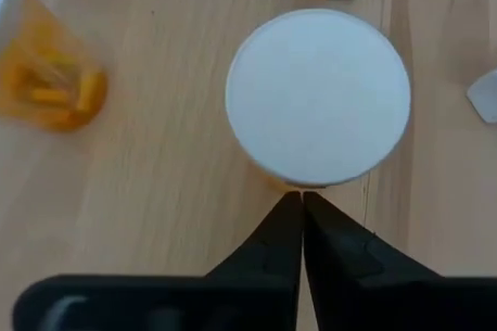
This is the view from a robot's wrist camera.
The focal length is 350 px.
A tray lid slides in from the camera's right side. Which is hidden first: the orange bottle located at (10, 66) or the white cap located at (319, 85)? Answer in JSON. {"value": "the white cap"}
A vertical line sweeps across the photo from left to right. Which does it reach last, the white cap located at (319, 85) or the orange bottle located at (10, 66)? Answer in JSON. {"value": "the white cap"}
